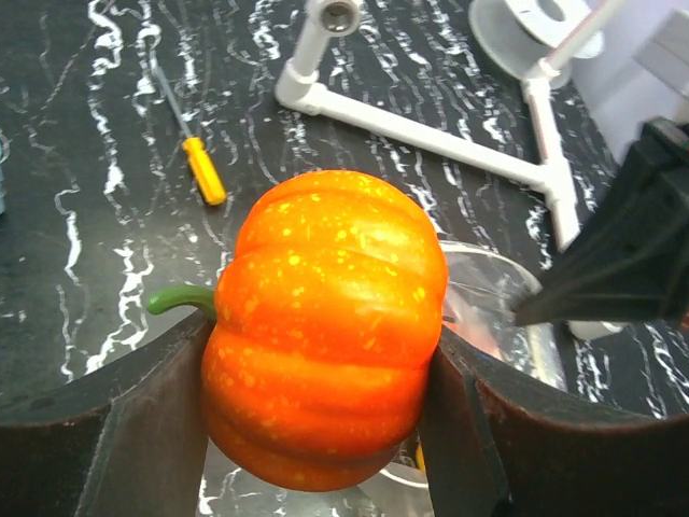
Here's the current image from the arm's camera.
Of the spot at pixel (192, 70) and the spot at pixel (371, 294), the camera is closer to the spot at pixel (371, 294).
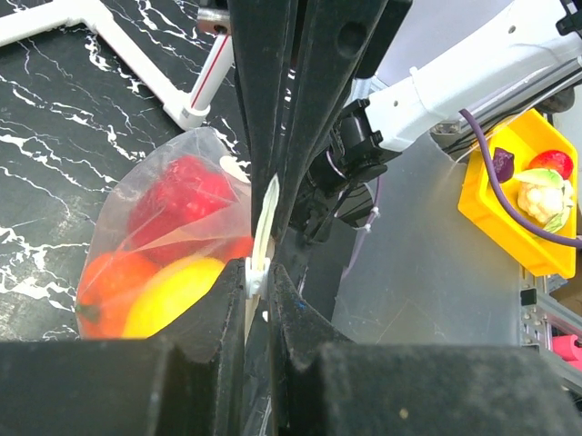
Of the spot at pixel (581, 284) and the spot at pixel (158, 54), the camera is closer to the spot at pixel (158, 54).
